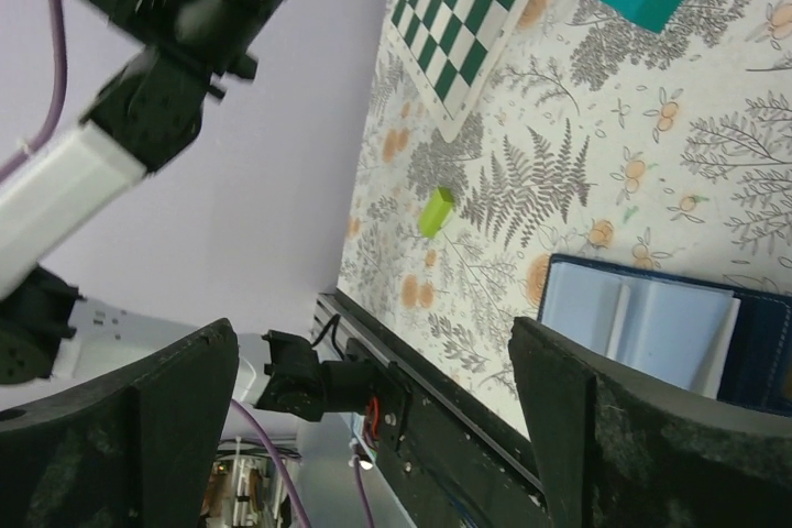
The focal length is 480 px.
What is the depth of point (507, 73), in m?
0.418
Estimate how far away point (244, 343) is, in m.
0.519
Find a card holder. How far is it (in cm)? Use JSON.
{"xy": [703, 332], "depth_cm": 21.2}
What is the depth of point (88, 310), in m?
0.441
